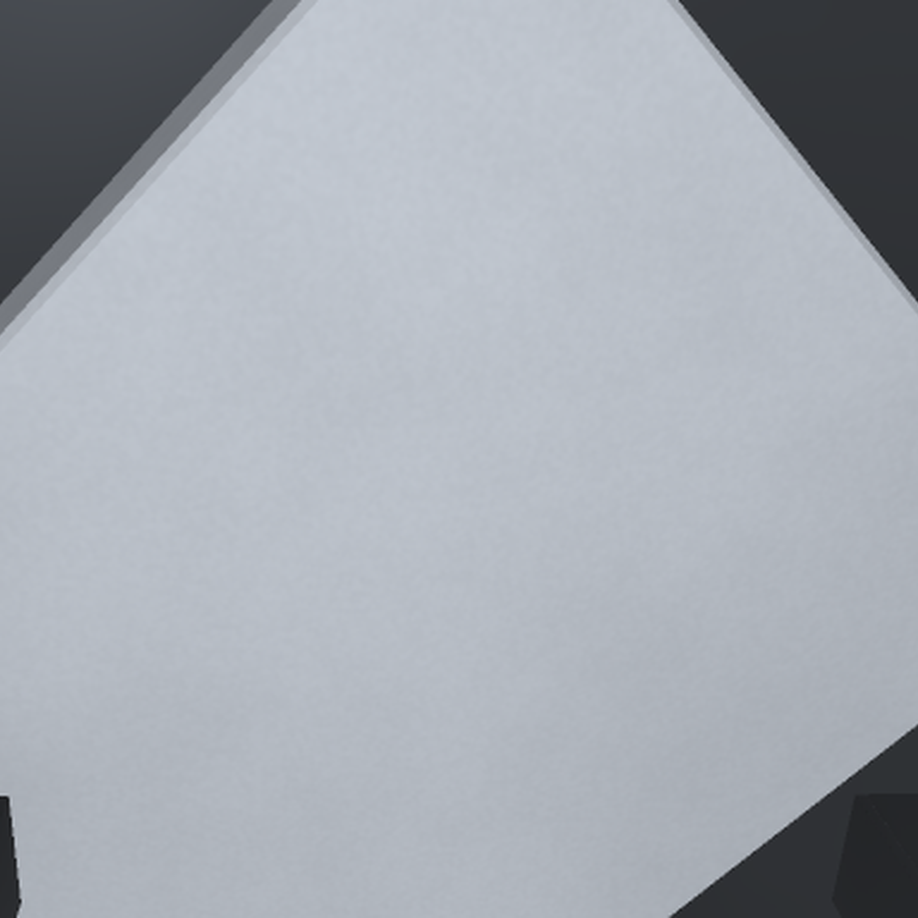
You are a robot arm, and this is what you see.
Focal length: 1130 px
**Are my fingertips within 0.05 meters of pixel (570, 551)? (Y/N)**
Y.

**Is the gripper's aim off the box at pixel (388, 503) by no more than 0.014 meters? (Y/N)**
N.

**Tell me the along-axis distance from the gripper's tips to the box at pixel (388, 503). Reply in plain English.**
In the pointing direction, the distance still to close between the jaws and the box at pixel (388, 503) is 0.011 meters.

